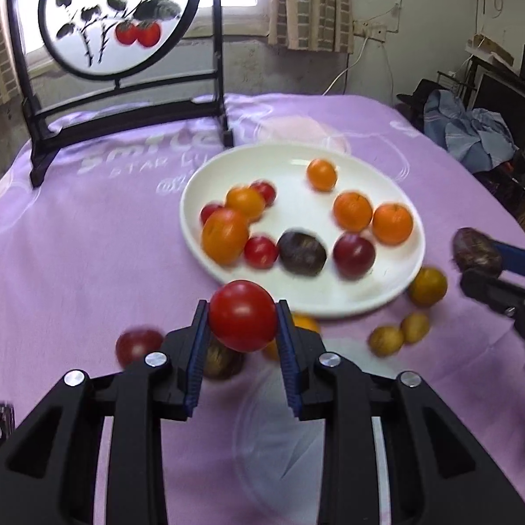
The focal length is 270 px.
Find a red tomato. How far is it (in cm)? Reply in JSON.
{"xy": [241, 309], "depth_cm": 10.2}
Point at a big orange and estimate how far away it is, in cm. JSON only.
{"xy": [393, 223], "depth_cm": 23.8}
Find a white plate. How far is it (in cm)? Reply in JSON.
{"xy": [325, 295], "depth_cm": 21.9}
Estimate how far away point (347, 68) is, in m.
0.95
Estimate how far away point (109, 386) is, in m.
0.07
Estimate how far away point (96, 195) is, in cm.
31.9
